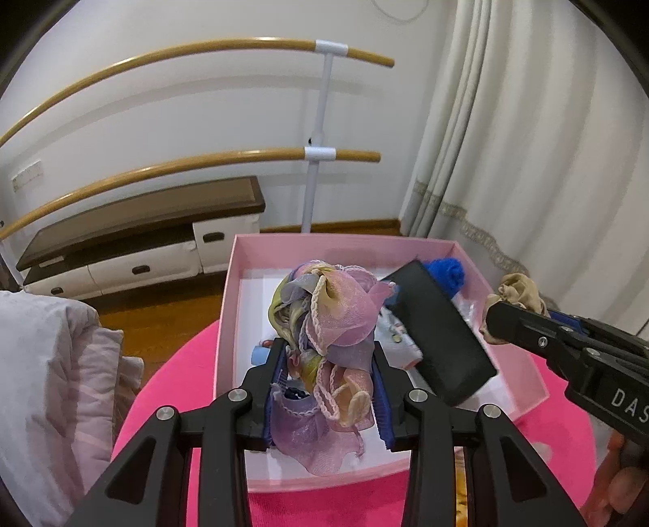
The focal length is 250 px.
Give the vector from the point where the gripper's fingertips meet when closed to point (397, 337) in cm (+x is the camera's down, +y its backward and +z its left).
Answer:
(0.9, -6.8, -5.9)

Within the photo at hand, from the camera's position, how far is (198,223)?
35.94 inches

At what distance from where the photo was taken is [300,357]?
0.109 m

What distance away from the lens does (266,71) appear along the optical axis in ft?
2.701

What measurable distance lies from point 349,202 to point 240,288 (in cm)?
141.1

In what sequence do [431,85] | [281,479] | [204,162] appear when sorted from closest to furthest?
[281,479] < [204,162] < [431,85]

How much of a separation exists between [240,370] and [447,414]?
0.181 metres

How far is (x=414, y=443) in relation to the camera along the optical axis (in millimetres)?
66

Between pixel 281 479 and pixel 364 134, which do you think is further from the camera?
pixel 364 134

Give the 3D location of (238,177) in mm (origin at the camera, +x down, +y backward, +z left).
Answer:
(-524, -1134, 426)

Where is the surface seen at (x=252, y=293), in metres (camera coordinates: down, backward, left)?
(0.011, -0.263, 0.076)

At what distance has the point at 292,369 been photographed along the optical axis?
0.113 m

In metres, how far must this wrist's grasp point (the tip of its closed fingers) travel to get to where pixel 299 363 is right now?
0.024

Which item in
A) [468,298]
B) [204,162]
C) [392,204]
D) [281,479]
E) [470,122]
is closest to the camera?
[281,479]

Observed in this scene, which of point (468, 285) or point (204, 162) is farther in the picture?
point (204, 162)

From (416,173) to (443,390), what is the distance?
1.597m

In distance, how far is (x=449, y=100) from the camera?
3.205 ft

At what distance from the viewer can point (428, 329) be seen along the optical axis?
210 millimetres

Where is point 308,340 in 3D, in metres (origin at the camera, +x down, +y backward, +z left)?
(0.025, -0.108, 0.007)

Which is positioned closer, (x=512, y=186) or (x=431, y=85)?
(x=512, y=186)

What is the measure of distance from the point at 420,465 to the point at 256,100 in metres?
1.282

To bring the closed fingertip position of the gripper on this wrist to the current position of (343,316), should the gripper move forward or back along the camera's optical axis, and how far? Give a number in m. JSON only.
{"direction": "back", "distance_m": 0.030}

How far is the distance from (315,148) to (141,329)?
111.5cm

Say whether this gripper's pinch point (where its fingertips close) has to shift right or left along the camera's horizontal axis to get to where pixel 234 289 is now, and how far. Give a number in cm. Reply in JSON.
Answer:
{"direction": "left", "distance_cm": 9.0}

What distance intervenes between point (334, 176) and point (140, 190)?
108.3cm

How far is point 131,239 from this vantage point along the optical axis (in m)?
0.886

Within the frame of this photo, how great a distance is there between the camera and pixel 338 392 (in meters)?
0.095
